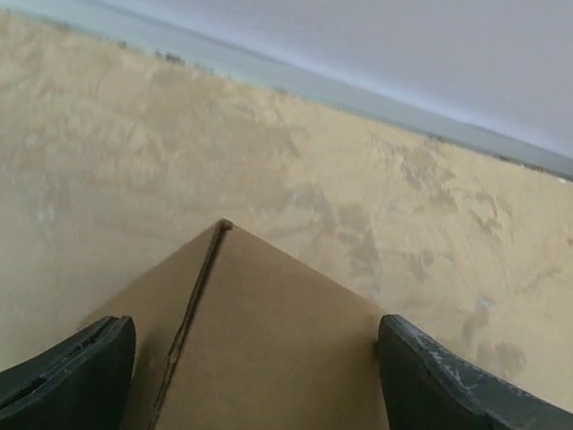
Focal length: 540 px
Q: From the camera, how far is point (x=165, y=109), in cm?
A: About 34.5 cm.
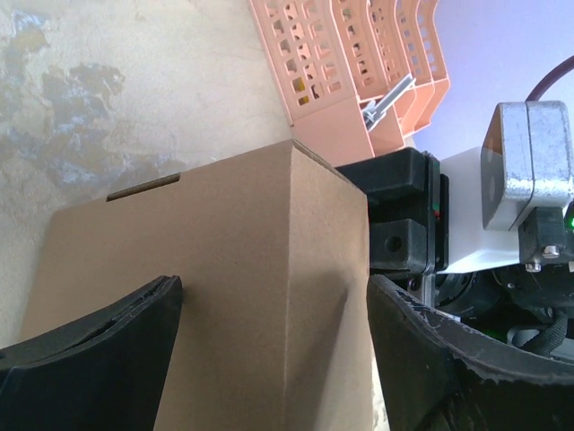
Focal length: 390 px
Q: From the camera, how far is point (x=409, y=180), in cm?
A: About 17.7 cm.
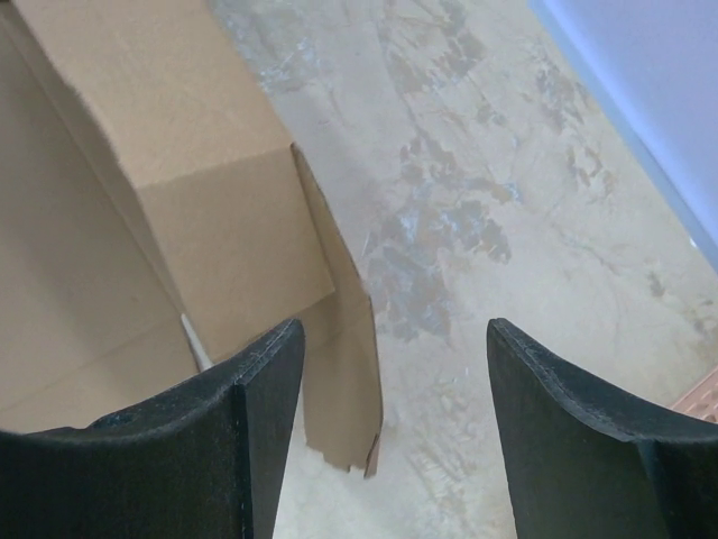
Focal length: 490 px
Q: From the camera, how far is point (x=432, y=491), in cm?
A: About 33.9 cm.
